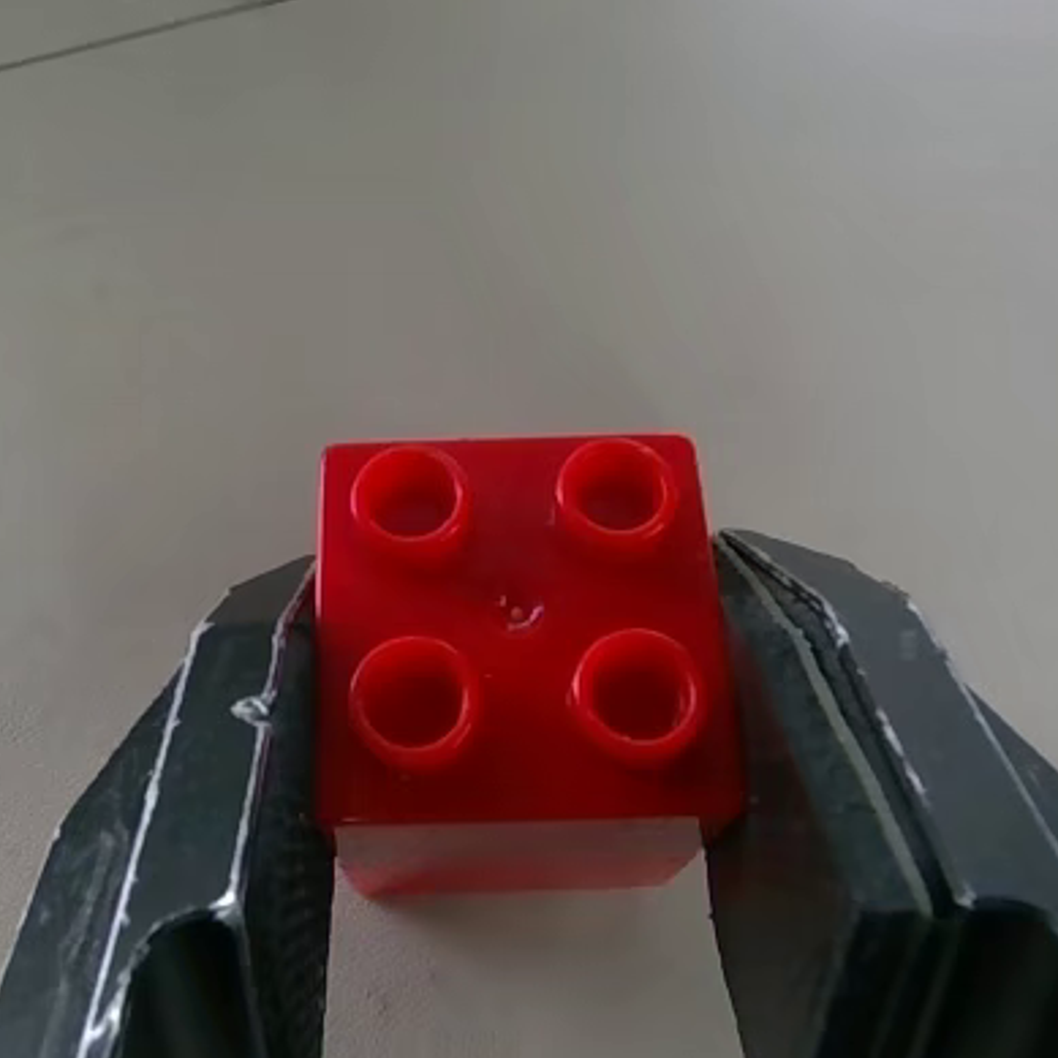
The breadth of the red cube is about 3.0 cm.
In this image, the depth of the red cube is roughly 7.9 cm.
